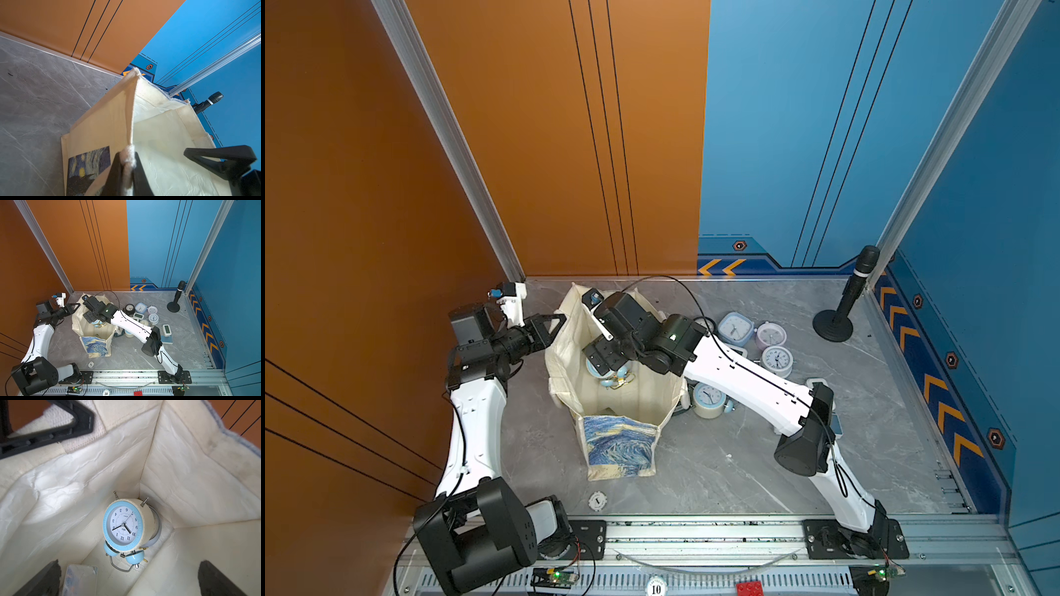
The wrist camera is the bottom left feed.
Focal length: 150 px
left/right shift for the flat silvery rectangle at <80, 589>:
left 9.1 centimetres
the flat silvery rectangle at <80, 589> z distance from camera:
26.9 centimetres
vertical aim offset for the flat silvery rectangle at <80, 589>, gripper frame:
down 19.1 centimetres
